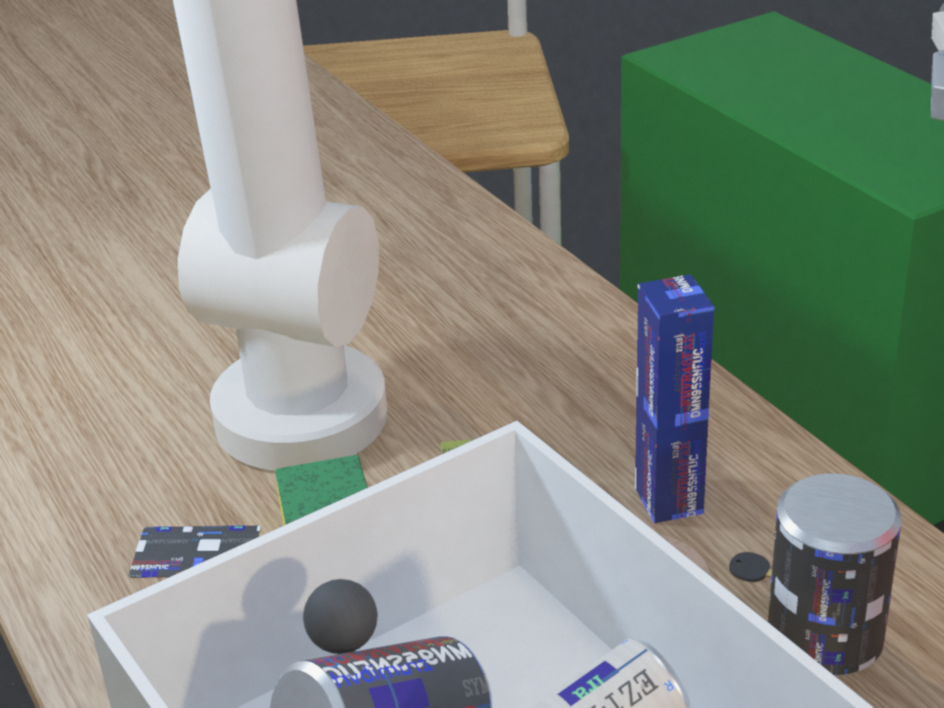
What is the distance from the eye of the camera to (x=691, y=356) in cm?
101.9

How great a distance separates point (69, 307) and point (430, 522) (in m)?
0.535

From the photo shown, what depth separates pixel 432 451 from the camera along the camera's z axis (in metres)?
1.176

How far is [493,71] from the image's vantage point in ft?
7.380

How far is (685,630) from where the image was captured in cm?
90.1

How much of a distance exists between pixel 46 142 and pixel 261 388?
2.111ft

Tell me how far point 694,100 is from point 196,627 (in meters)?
1.313

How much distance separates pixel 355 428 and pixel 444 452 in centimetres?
9.2

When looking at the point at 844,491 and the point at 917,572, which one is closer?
the point at 844,491

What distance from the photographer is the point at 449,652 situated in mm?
882

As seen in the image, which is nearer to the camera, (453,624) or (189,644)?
(189,644)

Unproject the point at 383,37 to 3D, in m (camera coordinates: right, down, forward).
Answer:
(-0.205, -0.739, 3.576)

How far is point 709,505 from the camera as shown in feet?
3.633

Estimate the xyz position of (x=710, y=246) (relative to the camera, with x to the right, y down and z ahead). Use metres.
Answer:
(0.329, -0.148, 2.114)

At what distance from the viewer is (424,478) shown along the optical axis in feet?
3.170

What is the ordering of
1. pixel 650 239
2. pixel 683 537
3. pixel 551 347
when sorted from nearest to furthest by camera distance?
pixel 683 537 → pixel 551 347 → pixel 650 239

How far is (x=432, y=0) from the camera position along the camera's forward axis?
3.756 m

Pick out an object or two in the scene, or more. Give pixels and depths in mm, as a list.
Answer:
- key [749, 567]: 1046 mm
- card [184, 548]: 1094 mm
